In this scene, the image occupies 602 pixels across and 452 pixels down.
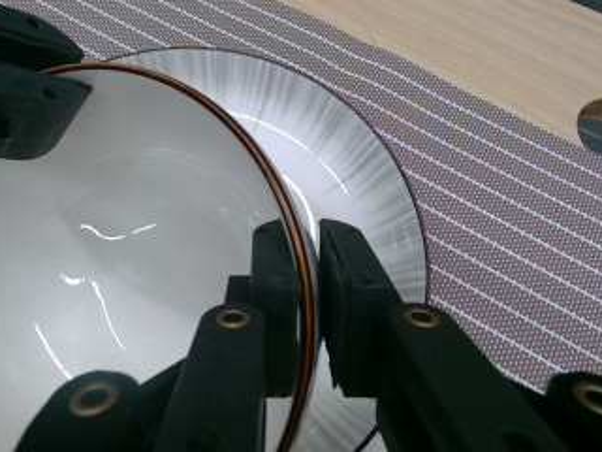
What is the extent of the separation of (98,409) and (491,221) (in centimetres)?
19.3

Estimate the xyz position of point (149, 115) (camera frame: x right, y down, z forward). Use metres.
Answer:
(-0.036, -0.026, 0.094)

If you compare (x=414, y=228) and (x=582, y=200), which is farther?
(x=582, y=200)

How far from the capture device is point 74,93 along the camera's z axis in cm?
9.1

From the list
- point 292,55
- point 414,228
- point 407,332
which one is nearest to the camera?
point 407,332

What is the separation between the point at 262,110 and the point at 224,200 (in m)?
0.089

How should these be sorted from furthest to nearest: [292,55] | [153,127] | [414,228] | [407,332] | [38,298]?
[292,55] > [414,228] > [38,298] > [153,127] > [407,332]

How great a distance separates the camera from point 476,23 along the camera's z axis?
0.252 metres

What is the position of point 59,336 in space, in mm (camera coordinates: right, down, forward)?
(-83, 38, 133)

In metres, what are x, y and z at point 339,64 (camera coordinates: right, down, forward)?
(0.021, -0.088, 0.227)

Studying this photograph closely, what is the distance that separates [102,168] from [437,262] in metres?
0.145

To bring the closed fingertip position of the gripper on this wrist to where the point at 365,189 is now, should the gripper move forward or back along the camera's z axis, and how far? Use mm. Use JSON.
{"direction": "forward", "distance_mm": 65}

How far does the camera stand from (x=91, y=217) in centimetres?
12.7

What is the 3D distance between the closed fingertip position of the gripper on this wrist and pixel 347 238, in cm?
2.7

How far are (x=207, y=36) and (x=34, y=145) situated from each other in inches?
6.24

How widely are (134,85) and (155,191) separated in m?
0.039

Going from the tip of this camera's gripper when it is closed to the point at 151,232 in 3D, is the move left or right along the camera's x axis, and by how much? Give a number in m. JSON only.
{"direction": "left", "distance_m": 0.049}

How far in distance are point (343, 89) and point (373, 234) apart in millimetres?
90

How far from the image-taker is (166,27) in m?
0.224

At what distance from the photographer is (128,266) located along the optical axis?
0.138m

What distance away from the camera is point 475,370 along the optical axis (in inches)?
2.25

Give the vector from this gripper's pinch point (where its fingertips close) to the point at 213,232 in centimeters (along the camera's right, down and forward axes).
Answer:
(-2.7, -0.4, 1.1)

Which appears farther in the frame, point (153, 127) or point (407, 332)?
point (153, 127)

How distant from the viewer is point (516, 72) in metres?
0.240

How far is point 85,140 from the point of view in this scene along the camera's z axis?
101mm

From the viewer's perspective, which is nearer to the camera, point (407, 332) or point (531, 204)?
point (407, 332)

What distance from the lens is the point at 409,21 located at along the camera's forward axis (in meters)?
0.246
